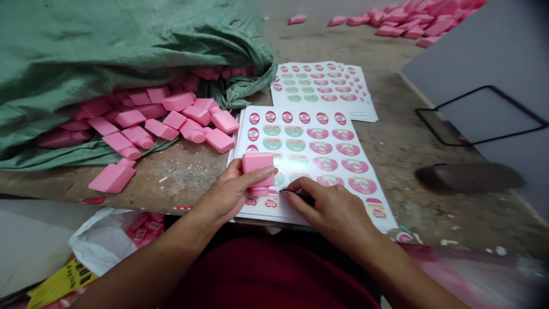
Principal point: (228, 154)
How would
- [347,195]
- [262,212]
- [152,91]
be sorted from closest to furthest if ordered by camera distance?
[347,195]
[262,212]
[152,91]

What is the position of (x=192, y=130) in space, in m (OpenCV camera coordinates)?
(-0.074, -0.065, 0.275)

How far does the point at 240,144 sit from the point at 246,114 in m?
0.12

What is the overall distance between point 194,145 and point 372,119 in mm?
465

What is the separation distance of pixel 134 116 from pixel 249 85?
0.29 meters

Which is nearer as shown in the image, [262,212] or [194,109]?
[262,212]

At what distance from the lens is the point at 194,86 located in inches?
15.77

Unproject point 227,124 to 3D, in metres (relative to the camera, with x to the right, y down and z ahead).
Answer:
(-0.003, -0.090, 0.301)

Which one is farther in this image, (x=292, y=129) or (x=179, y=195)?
(x=292, y=129)

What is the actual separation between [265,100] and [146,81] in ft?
0.99

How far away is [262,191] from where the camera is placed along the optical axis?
0.20m

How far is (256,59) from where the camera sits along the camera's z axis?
308mm

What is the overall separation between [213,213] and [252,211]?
8.9 centimetres

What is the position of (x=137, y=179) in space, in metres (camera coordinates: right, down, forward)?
(-0.195, 0.072, 0.285)

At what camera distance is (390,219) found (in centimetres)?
20.8

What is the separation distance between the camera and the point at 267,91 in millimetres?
411

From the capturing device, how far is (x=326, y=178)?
0.795 ft

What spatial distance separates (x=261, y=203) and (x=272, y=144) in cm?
15.3

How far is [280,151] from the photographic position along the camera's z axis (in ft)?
0.89

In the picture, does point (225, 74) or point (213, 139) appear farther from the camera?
point (225, 74)

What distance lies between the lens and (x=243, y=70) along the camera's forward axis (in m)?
0.37

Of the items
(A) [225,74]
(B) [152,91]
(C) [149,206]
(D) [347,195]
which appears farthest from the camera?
(A) [225,74]

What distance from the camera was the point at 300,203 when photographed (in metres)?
0.19
